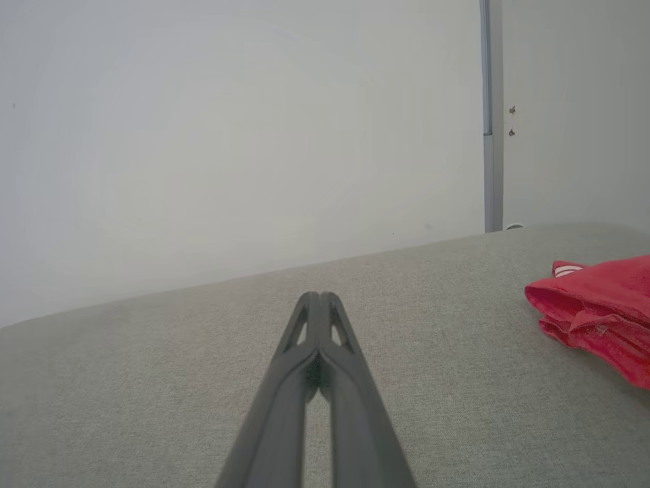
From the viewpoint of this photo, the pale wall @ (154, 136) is 23.2 inches away.
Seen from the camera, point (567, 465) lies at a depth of 6.9 inches.
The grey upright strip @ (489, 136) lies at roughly 23.6 inches from the camera.
